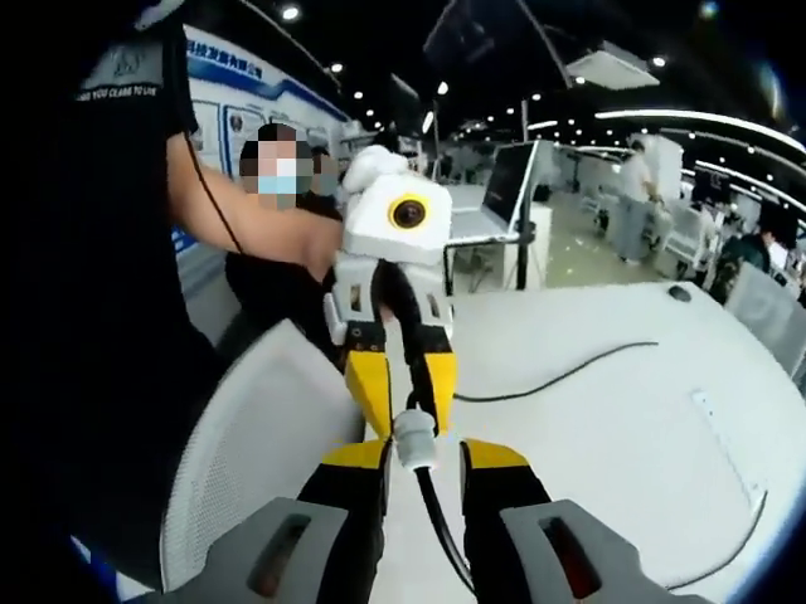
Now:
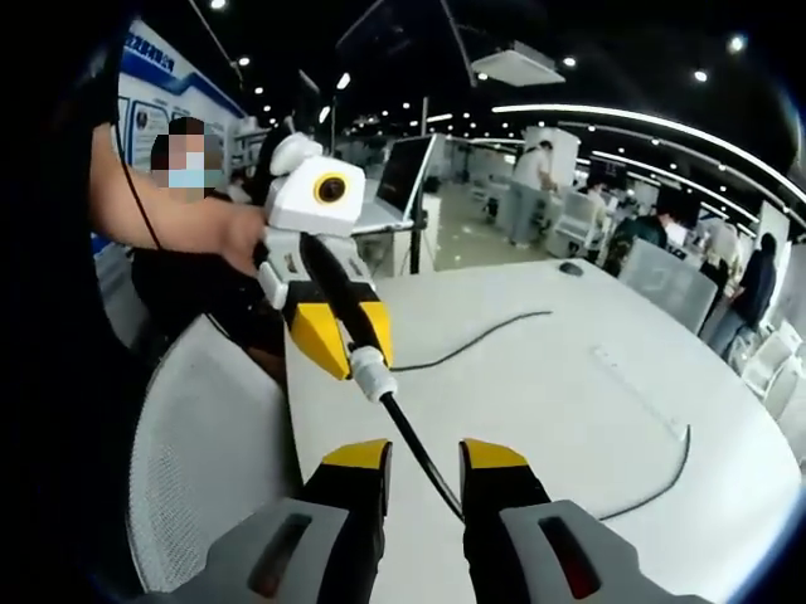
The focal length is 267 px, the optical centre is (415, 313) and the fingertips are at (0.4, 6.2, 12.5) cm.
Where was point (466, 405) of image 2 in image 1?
[551, 444]
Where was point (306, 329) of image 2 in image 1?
[354, 380]
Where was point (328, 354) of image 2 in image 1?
[371, 410]
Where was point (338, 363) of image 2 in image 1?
[379, 421]
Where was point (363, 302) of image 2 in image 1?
[429, 354]
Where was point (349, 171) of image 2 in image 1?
[430, 192]
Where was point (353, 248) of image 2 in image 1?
[436, 278]
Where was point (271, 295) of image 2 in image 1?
[331, 330]
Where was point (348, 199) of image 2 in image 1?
[428, 224]
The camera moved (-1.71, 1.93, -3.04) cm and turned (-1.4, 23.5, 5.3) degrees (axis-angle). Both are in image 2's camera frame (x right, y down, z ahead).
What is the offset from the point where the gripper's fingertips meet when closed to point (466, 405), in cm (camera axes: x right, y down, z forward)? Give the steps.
In image 1: (551, 444)
Lens distortion: too large to triangulate
Estimated depth: about 37.4 cm
Right of the camera: about 7.6 cm
Down from the camera: about 13.8 cm
From the fingertips = (right, down, depth) - fingertips = (7.6, 13.8, 37.4) - (0.4, 6.2, 12.5) = (7.2, 7.6, 24.9) cm
If I closed now, would that point be between the fingertips? no
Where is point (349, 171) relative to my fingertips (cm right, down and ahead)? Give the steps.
In image 1: (430, 192)
Lens distortion: too large to triangulate
Estimated depth: about 17.2 cm
Right of the camera: about -4.8 cm
Down from the camera: about -10.4 cm
From the fingertips = (right, down, depth) - fingertips = (-4.8, -10.4, 17.2) - (0.4, 6.2, 12.5) = (-5.2, -16.6, 4.7) cm
If I closed now, would that point be between the fingertips? no
